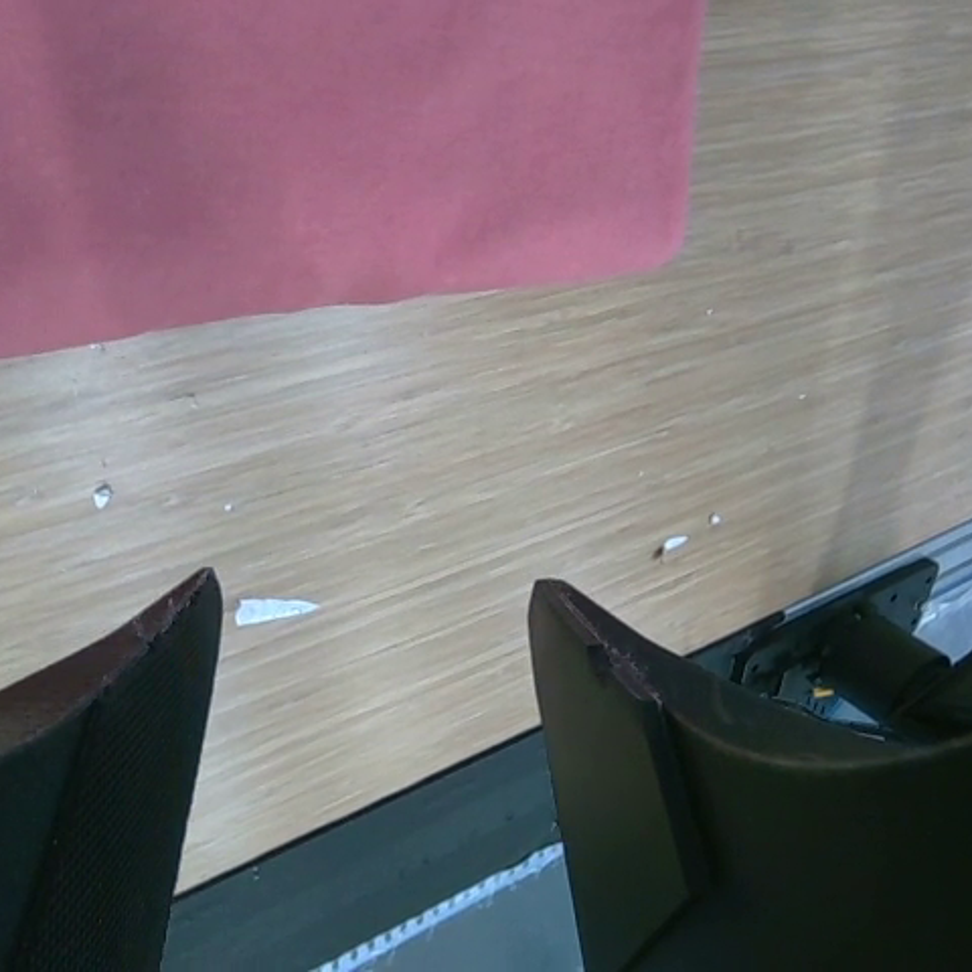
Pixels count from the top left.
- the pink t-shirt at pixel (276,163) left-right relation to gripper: left
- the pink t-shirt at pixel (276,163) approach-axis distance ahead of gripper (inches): 6
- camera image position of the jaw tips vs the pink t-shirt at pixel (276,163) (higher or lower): lower
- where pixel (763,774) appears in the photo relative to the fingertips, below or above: below
